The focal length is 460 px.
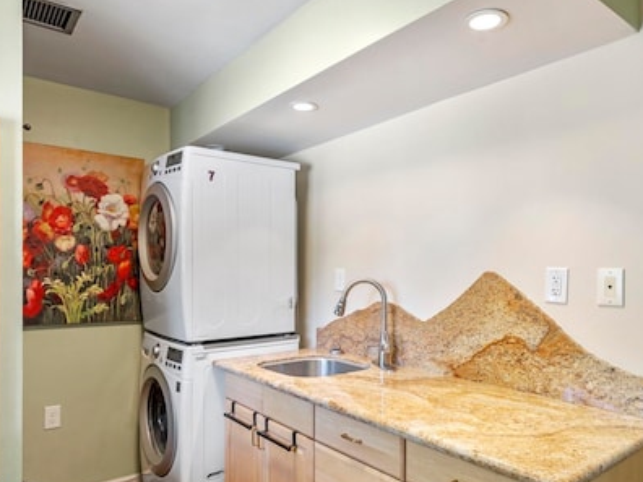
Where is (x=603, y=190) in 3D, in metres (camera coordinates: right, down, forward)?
(0.90, -0.16, 1.47)

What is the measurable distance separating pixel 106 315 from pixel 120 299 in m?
0.12

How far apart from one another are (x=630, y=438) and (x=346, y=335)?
1414mm

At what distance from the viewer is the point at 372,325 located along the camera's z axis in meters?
2.27

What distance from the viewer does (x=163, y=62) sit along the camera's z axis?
232 cm

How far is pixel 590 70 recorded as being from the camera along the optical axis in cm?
152

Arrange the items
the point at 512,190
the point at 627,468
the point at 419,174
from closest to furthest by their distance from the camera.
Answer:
the point at 627,468
the point at 512,190
the point at 419,174

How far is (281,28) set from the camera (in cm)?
194

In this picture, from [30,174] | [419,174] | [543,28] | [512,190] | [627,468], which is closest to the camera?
[627,468]

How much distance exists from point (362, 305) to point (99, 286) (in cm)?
151

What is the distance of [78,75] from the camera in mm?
2493

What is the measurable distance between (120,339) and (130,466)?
2.52ft

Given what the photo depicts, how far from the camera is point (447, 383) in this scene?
1742 millimetres

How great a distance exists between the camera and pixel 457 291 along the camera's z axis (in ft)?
6.20

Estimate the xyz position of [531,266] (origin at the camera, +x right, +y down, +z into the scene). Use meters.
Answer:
(0.75, 0.10, 1.64)

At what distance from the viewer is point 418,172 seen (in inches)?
81.8

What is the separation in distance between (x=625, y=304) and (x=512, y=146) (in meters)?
0.67

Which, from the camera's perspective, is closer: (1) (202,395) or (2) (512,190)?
(2) (512,190)

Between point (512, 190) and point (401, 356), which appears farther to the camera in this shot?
point (401, 356)

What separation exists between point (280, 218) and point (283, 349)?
2.35ft

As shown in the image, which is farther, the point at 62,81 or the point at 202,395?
the point at 62,81

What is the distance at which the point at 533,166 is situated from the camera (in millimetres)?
1655

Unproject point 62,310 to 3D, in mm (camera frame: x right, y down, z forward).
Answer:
(-1412, 387, 2527)
